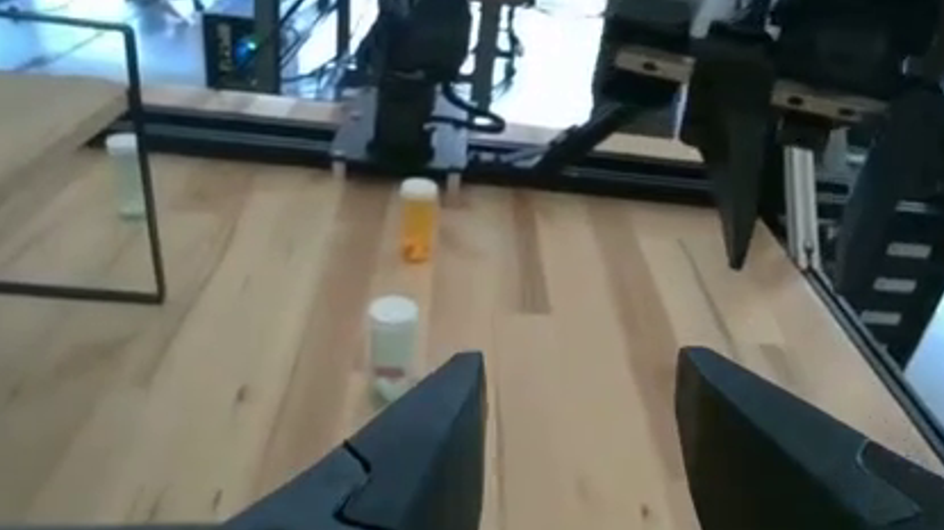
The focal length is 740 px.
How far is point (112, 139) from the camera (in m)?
0.562
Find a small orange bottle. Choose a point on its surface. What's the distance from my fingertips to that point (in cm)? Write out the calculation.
Where the fingertips would meet: pixel (581, 384), depth ≈ 11.0 cm
Small orange bottle: pixel (417, 192), depth ≈ 55.7 cm
Ahead = object depth − fingertip depth = 55.7 − 11.0 = 44.7 cm
Right of the fingertips ≈ -8.2 cm
Down from the fingertips ≈ -6.6 cm
Distance = √(ahead² + right² + down²) = √(44.7² + (-8.2)² + (-6.6)²) = 45.9 cm
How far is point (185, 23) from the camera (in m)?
3.740
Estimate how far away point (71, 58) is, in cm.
326.3
